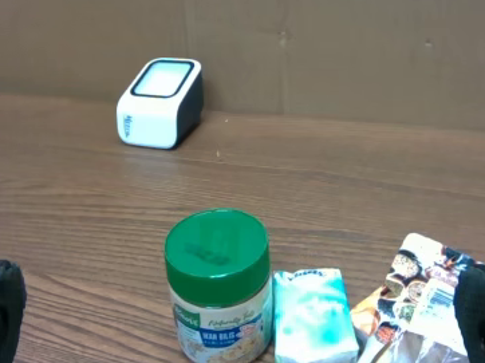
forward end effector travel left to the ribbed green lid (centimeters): 14
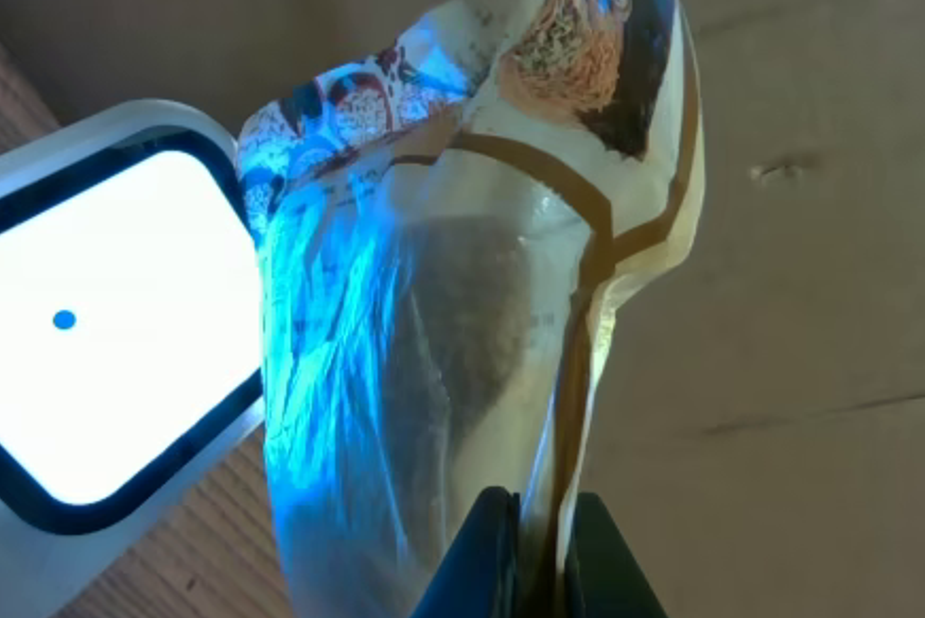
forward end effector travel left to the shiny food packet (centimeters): 3
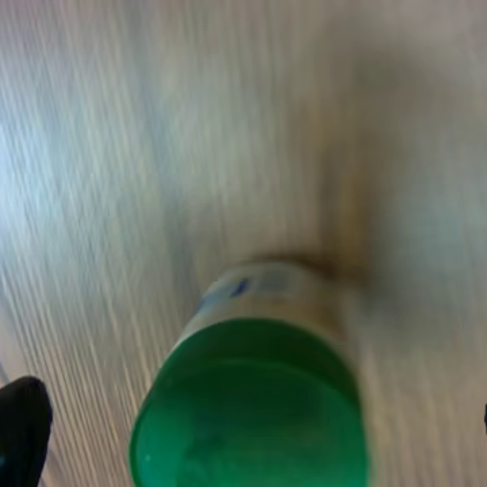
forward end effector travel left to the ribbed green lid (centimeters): 1
